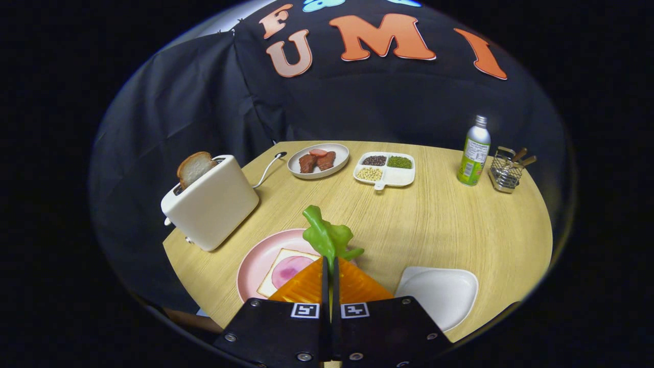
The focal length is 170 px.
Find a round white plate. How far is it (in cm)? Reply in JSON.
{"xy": [339, 148], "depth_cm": 56.3}
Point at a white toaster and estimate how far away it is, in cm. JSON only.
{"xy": [205, 208], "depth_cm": 27.5}
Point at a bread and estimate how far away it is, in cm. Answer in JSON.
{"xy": [198, 162], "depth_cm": 26.2}
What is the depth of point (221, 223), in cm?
31.7
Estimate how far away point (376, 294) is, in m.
0.081
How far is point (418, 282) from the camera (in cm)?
18.8
